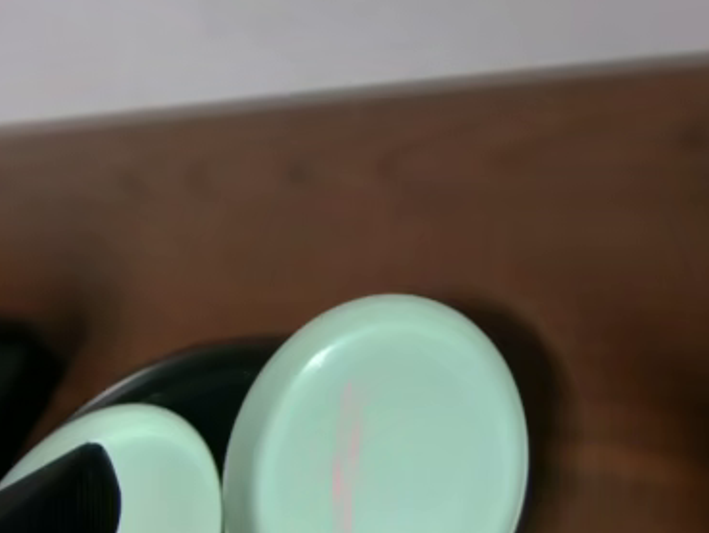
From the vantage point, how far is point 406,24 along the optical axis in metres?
0.53

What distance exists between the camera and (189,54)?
0.62 metres

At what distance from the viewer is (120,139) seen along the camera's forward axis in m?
0.71

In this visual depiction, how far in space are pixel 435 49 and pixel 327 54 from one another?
102 millimetres

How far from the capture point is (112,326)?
1.749ft

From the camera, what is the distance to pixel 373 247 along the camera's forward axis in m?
0.48

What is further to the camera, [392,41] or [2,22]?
[2,22]

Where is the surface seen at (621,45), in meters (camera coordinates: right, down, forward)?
(0.220, -0.182, 0.492)

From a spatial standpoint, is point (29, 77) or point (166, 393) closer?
point (166, 393)

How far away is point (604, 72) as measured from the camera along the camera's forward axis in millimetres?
510

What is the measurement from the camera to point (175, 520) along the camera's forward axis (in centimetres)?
39.5

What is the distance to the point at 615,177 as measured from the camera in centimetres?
43.8

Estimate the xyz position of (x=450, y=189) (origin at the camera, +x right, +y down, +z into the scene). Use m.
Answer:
(0.077, -0.061, 0.490)

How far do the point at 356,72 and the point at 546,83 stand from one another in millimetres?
176

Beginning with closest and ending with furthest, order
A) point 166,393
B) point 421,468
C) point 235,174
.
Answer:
1. point 421,468
2. point 166,393
3. point 235,174

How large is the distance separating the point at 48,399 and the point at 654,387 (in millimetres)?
431

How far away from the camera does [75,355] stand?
0.53m

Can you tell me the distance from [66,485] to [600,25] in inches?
20.26

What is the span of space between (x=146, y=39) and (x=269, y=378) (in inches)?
15.68

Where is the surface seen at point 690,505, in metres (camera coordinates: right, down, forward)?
(0.169, 0.120, 0.299)

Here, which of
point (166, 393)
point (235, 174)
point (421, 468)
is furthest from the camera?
point (235, 174)

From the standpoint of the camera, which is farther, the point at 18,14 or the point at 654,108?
the point at 18,14

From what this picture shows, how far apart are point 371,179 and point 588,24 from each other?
0.713ft
